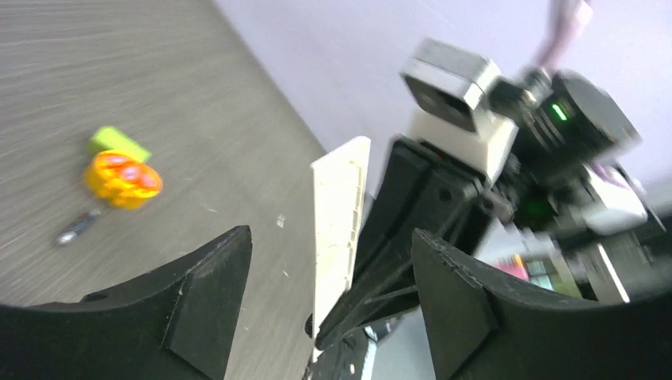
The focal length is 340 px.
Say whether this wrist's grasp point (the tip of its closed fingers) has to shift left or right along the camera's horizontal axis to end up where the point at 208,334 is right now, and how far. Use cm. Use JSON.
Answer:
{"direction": "left", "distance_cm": 3.4}

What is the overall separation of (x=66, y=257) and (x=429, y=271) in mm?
331

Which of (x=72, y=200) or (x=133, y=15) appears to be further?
(x=133, y=15)

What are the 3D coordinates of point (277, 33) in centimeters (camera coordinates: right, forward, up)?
(-12.3, 72.1, 33.3)

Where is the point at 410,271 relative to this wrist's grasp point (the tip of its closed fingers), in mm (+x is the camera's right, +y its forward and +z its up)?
(49, 62, -32)

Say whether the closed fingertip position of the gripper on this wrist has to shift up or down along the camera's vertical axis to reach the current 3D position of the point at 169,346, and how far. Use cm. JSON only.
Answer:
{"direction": "down", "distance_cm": 1.7}

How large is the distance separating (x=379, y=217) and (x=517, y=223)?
15.4cm

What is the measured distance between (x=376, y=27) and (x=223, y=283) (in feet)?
2.214

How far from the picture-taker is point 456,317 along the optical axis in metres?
0.094

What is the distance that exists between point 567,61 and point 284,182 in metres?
0.573

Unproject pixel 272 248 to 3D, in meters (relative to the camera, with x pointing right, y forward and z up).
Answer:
(-0.096, 0.517, -0.087)

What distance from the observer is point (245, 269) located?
0.141 meters

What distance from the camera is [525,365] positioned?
63mm

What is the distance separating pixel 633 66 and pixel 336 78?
55.3cm

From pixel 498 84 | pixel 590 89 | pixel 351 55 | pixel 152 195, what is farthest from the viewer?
pixel 351 55

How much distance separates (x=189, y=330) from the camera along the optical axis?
88mm

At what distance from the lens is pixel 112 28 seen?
17.96 inches

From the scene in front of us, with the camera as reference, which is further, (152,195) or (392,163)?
(152,195)

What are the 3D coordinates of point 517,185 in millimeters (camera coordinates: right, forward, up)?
(134, 252, 4)

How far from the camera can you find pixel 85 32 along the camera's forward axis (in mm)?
421

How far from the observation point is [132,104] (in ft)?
1.413

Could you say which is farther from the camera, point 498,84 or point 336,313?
point 336,313

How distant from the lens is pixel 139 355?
0.066 metres

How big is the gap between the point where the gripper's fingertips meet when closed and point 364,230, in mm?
64

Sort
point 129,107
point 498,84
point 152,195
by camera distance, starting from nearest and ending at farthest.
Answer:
point 498,84 → point 152,195 → point 129,107

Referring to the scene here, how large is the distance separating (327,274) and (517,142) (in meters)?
0.157

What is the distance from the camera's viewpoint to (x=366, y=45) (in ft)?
2.281
